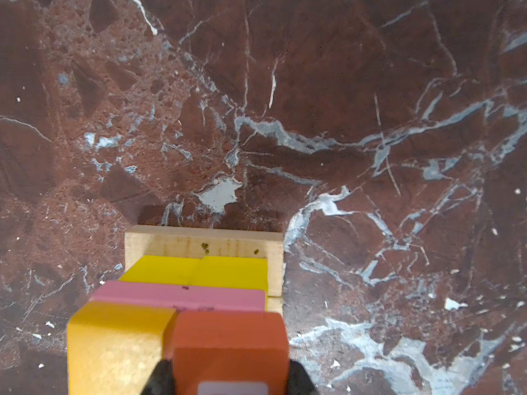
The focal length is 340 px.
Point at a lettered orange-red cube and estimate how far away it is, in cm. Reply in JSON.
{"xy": [228, 348], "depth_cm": 8.5}
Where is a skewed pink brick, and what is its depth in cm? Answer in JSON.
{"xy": [126, 292], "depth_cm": 11.7}
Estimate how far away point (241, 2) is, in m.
0.152
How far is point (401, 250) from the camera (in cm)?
15.7
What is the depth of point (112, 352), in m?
0.099
